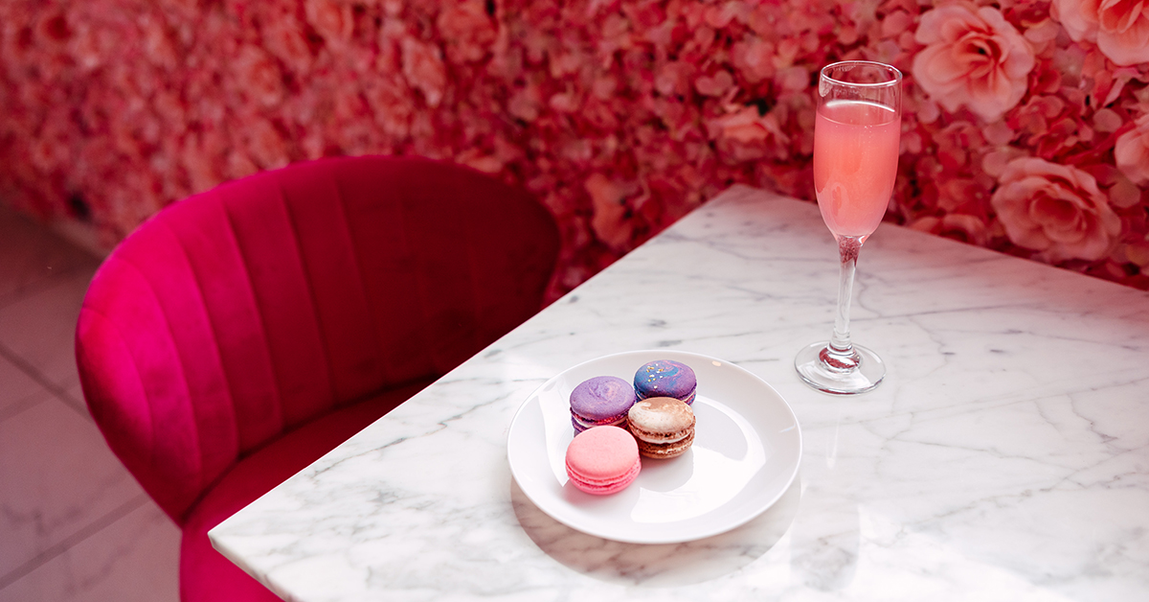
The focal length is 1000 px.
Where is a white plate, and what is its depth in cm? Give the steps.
Pixel: (674, 486)
Edges: (511, 463), (800, 449)
Apparent size = √((800 − 511)² + (463 − 449)²) = 289 px
True size ≈ 18.2 cm
Depth = focal length × true size / apparent size = 1000 × 18.2 / 289 = 63.0 cm
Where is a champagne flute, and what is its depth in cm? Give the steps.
Pixel: (851, 201)
Edges: (838, 393), (863, 61)
Apparent size = √((863 − 838)² + (393 − 61)²) = 333 px
True size ≈ 22.4 cm
Depth = focal length × true size / apparent size = 1000 × 22.4 / 333 = 67.3 cm
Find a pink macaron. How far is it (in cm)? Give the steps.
Pixel: (602, 460)
Edges: (567, 468), (638, 452)
Apparent size = √((638 − 567)² + (468 − 452)²) = 73 px
True size ≈ 4.4 cm
Depth = focal length × true size / apparent size = 1000 × 4.4 / 73 = 60.3 cm
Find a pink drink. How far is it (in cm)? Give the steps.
Pixel: (854, 164)
Edges: (850, 235), (857, 102)
Apparent size = √((857 − 850)² + (235 − 102)²) = 133 px
True size ≈ 8.9 cm
Depth = focal length × true size / apparent size = 1000 × 8.9 / 133 = 66.9 cm
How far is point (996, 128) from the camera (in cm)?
85.4
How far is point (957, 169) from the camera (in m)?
0.895
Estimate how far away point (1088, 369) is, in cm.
70.9
